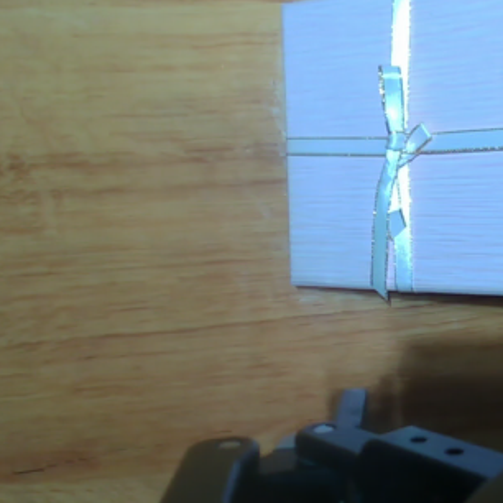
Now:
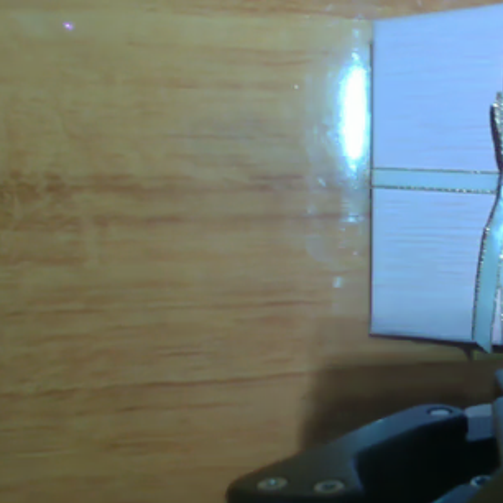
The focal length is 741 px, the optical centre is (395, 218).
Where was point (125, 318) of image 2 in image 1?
[82, 278]
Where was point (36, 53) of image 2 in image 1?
out of view
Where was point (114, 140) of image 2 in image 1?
[64, 122]
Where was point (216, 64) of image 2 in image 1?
[150, 50]
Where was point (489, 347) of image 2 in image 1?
[385, 293]
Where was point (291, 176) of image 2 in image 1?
[222, 148]
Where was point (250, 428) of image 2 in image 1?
[195, 372]
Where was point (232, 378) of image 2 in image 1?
[178, 329]
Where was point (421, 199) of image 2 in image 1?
[326, 164]
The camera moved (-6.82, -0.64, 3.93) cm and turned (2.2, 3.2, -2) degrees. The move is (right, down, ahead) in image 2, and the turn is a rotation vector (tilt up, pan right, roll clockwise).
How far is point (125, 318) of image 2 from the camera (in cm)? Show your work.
Same point in image 1: (82, 278)
Lens distortion: small
Corrected for the turn = (82, 278) rotated by (-2.2, -3.2, 2) degrees = (28, 297)
Parallax in x = 28 - 125 = -97 px
Pixels from centre = 28 - 395 = -367 px
Depth = (focal length × move right - pixels from centre × move ahead) / parallax = (741 × (-6.82) - (-367) × 3.93) / (-97) = (-5053.62 - (-1442.31)) / (-97) = -3611.31 / (-97) = 37.2 cm
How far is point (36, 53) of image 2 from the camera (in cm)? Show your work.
Same point in image 1: out of view, so can't triangulate
Depth by eye ≈ 37.7 cm
